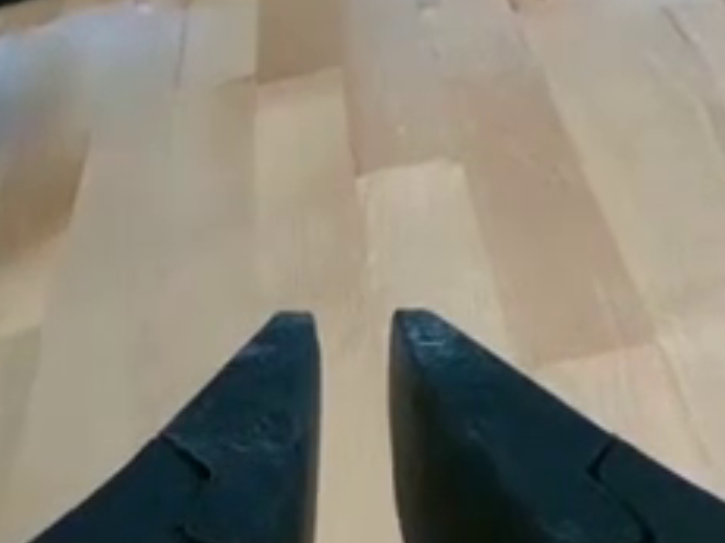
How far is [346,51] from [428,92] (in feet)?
0.230

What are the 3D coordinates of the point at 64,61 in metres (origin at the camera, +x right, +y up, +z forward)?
(-0.192, 0.135, 0.629)

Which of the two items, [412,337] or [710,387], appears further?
[710,387]

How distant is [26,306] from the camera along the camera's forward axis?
0.452 metres

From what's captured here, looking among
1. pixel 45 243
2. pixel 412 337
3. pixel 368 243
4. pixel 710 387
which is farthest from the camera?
pixel 45 243

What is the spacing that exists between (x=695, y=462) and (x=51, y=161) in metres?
0.364

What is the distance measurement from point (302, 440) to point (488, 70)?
45.1 cm

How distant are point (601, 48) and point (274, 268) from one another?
0.198 meters

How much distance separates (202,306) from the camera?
42.7 centimetres

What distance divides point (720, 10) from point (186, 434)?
48.6 cm

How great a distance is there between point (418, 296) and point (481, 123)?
113mm

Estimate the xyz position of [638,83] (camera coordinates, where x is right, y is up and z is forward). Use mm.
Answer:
(125, 87, 475)

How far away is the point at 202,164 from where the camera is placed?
504 mm

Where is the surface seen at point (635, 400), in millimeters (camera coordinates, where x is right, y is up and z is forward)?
(88, -41, 347)

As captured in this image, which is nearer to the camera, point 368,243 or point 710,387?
point 710,387

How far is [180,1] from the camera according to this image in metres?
0.654

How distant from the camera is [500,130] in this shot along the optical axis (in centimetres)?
47.2

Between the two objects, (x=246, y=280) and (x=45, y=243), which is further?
(x=45, y=243)

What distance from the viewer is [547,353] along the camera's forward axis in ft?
1.211

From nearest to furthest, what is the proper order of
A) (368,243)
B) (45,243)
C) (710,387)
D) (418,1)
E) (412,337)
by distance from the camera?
(412,337)
(710,387)
(368,243)
(45,243)
(418,1)

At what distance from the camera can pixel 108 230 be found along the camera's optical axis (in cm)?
48.0

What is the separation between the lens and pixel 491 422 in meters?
0.081

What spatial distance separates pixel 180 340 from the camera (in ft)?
1.356
